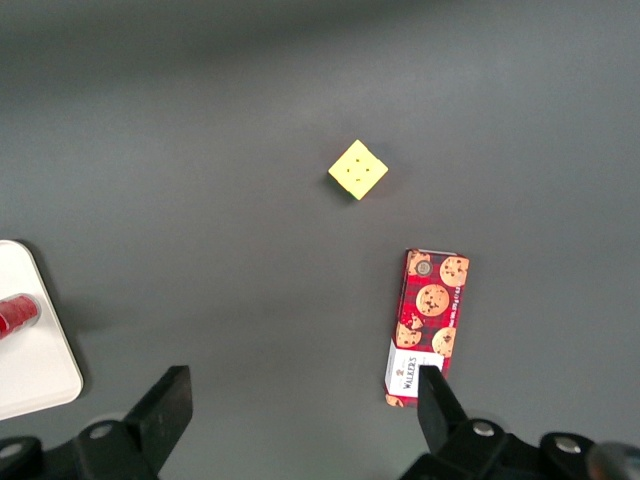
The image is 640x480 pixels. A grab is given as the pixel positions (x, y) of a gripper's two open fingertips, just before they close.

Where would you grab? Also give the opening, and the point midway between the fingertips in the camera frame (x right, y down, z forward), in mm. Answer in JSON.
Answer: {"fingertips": [[335, 150], [375, 189]], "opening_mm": 77, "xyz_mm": [43, -96, 530]}

